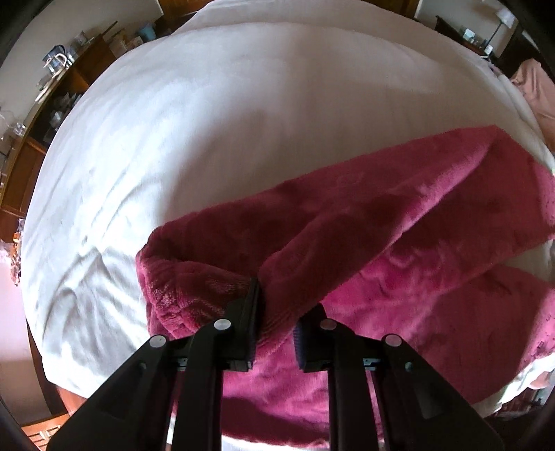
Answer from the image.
Would you say the bed near (208, 121) sits under 400 mm away from the camera?
A) No
B) Yes
B
Out of the point at (223, 264) and the point at (148, 155), which one is the farther away?
A) the point at (223, 264)
B) the point at (148, 155)
B
the depth at the point at (254, 77)?
A) 183 mm
B) 287 mm
A
How far back from the lens is the point at (150, 188)?
A) 198 mm
B) 695 mm
C) 371 mm
A
Could you estimate how far the point at (322, 151) is from the camera?
A) 345 mm
B) 178 mm
B
So how far is the point at (322, 151) from the bed near (208, 121)?
A) 59 mm
B) 29 mm
C) 116 mm
C
